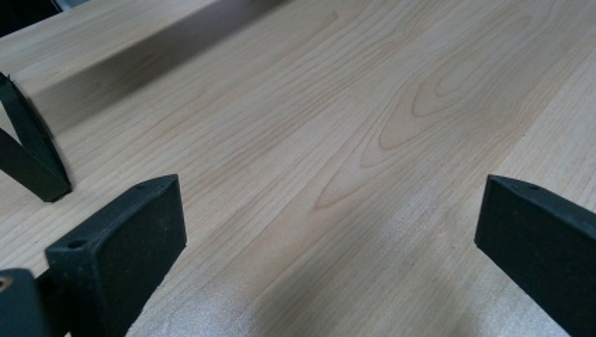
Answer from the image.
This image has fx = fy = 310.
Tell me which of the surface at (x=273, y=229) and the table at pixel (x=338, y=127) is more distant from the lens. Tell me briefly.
The farther one is the table at pixel (x=338, y=127).
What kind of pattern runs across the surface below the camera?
It has a pale wood-grain pattern with long streaks and curved, pointed loops.
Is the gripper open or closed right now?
The gripper is open, with a wide gap between its two dark fingers.
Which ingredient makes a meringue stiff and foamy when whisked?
Egg whites
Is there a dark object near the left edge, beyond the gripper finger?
Yes, a dark, angular object sits at the left edge.
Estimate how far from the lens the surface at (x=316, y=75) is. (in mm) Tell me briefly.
It's 302 mm away.
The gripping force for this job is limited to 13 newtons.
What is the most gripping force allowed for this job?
The gripping force may not go above 13 newtons.
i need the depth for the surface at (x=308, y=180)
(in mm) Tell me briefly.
Estimated at 222 mm.
